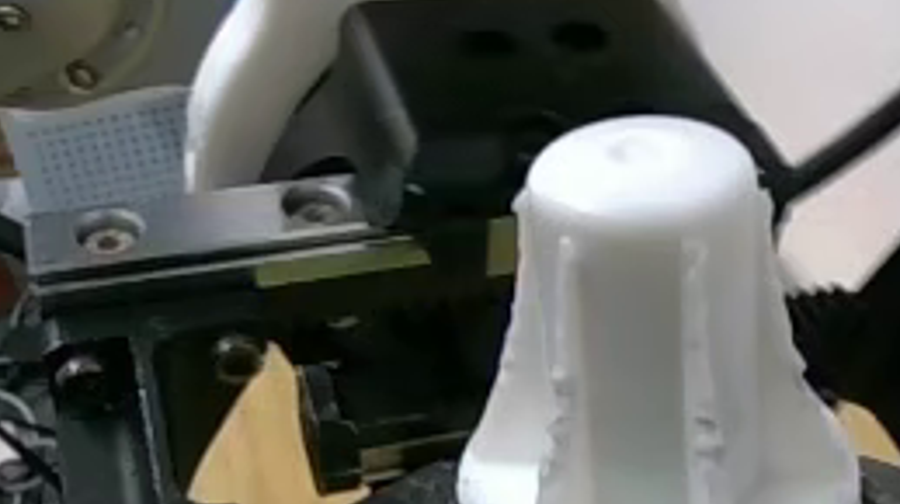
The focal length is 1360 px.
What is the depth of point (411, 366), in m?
0.147
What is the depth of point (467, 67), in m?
0.138
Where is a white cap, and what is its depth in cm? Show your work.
Pixel: (655, 484)
Endpoints: (463, 465), (853, 465)
Size in the image = 853 − 463 = 390 px
Actual size ≈ 2.5 cm
Depth = focal length × actual size ÷ size in the image = 1360 × 2.5 ÷ 390 = 8.7 cm
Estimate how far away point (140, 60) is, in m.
0.216
